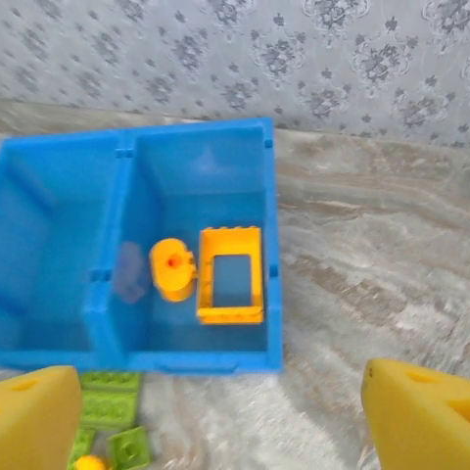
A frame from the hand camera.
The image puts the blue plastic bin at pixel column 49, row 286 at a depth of 0.453 m.
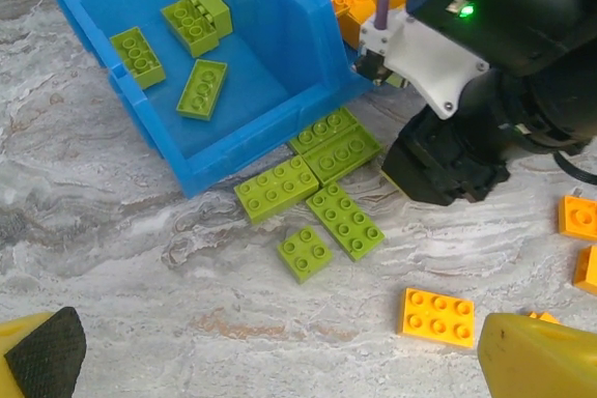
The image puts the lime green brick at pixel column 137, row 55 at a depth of 0.407 m.
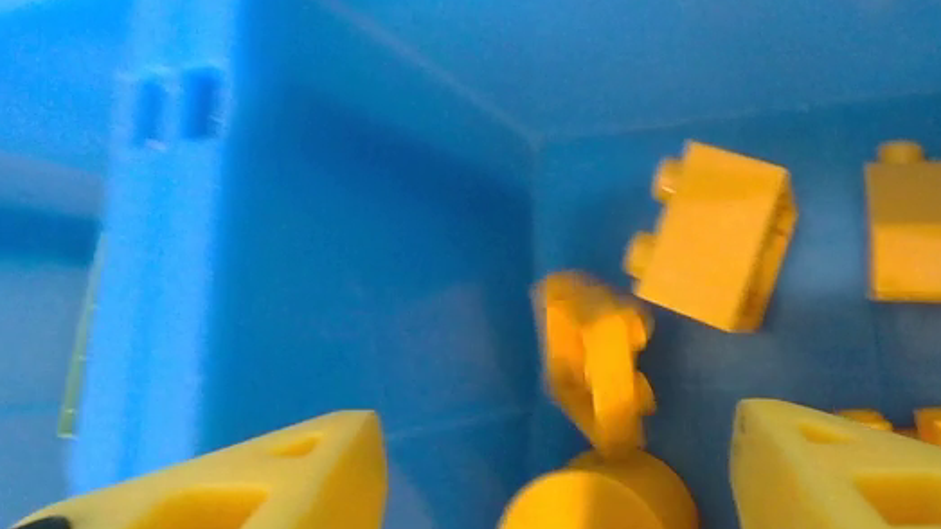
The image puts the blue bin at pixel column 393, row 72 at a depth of 0.138 m.
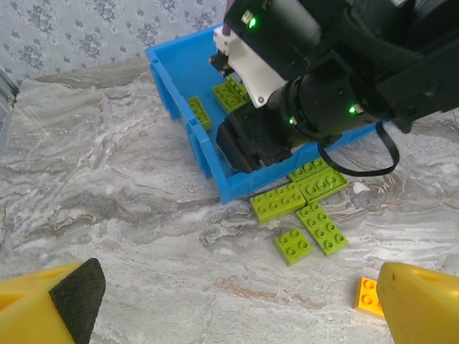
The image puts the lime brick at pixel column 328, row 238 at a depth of 0.338 m.
